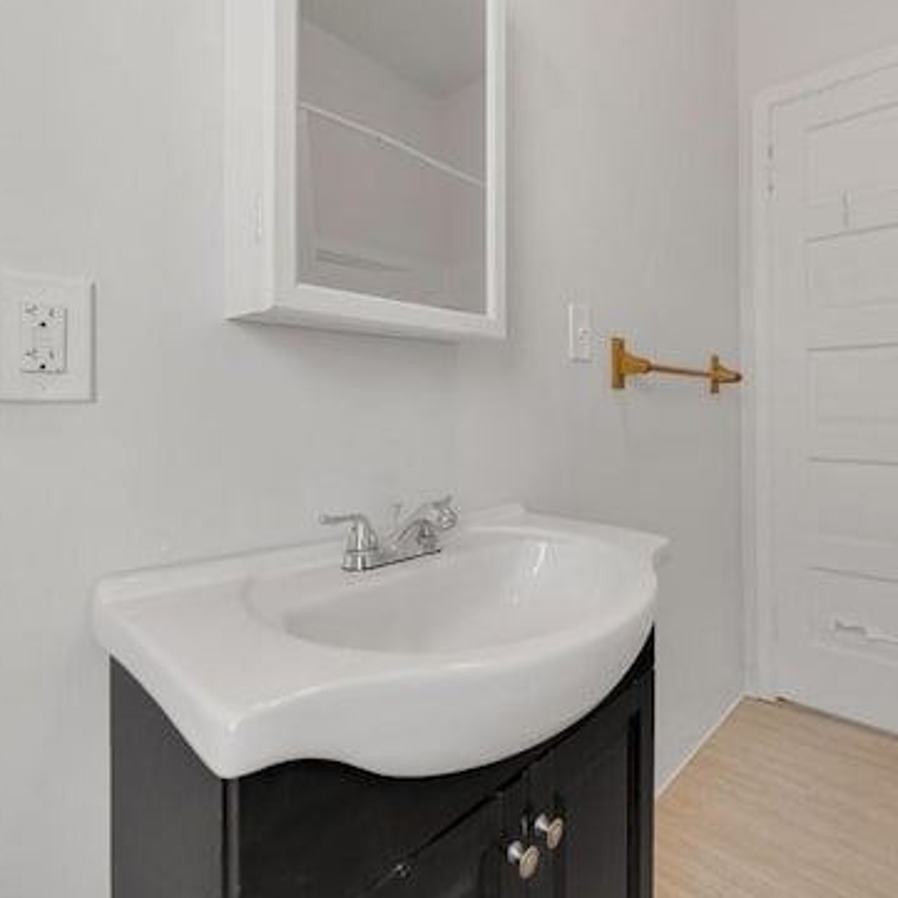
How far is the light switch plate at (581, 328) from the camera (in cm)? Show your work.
Edges: (580, 303), (579, 361)
Actual span ~ 12.8 cm
Apparent span = sqrt((580 - 579)**2 + (361 - 303)**2) = 58 px
Focal length ~ 600 px
Depth = focal length * actual span / apparent span = 600 * 12.8 / 58 = 132.4 cm
